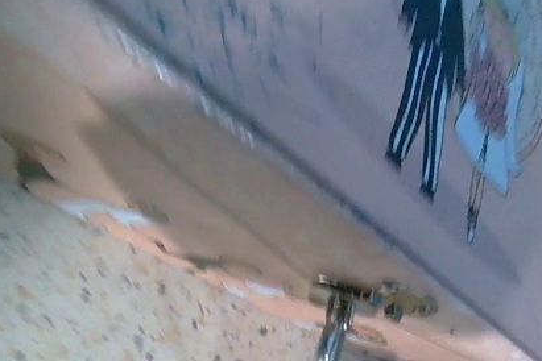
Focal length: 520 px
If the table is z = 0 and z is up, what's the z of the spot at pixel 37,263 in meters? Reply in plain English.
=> Measured up from the table, the spot at pixel 37,263 is at 0.00 m.
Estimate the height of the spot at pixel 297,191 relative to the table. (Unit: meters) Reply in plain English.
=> The spot at pixel 297,191 is 0.08 m above the table.
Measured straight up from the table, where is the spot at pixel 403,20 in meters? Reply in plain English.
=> Measured up from the table, the spot at pixel 403,20 is at 0.08 m.
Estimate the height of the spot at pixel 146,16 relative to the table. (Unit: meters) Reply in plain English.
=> Relative to the table, the height of the spot at pixel 146,16 is 0.09 m.
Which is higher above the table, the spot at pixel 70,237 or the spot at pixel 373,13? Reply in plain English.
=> Of the spot at pixel 70,237 and the spot at pixel 373,13, the spot at pixel 373,13 is higher.
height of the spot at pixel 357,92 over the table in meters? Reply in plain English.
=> The spot at pixel 357,92 is 0.08 m above the table.
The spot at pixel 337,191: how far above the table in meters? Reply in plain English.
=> Measured up from the table, the spot at pixel 337,191 is at 0.09 m.
